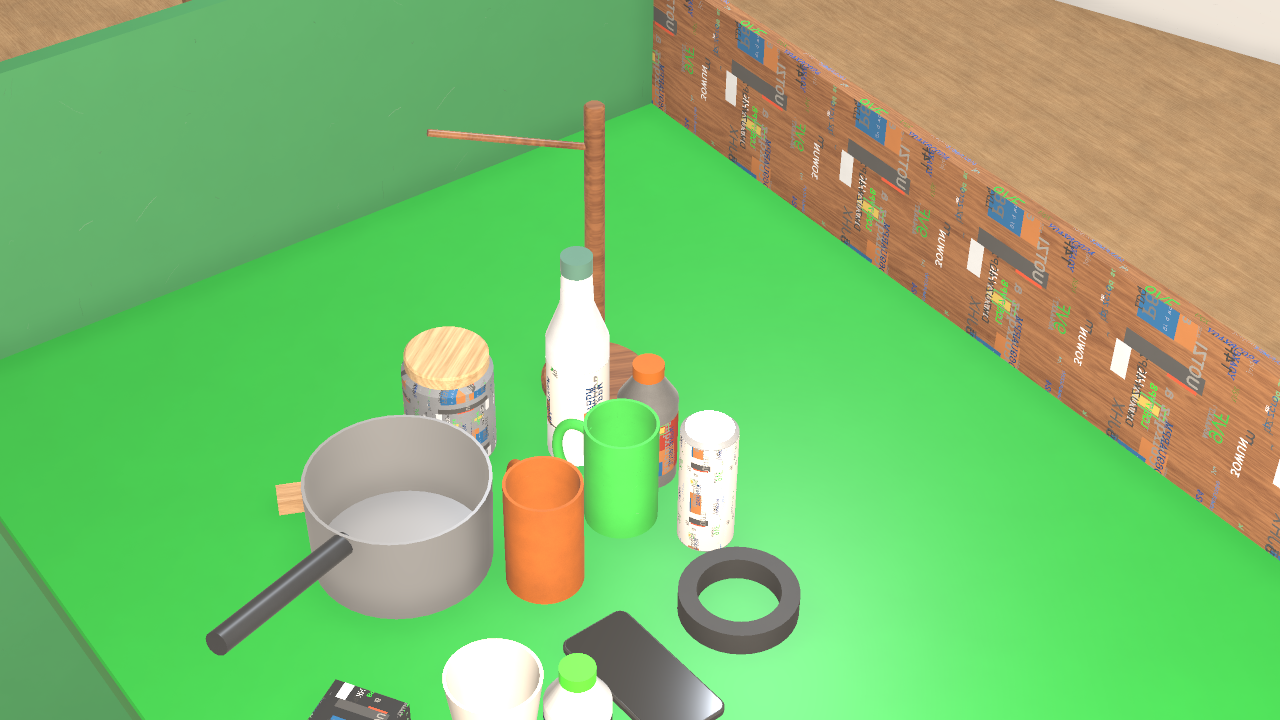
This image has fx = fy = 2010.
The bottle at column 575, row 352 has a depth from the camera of 1.85 m.
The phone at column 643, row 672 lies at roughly 1.73 m from the camera.
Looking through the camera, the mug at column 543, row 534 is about 1.74 m away.
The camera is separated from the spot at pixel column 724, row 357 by 2.07 m.
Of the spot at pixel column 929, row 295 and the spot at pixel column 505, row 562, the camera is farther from the spot at pixel column 929, row 295.
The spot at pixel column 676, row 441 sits 1.91 m from the camera.
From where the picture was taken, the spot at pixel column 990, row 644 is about 1.77 m away.
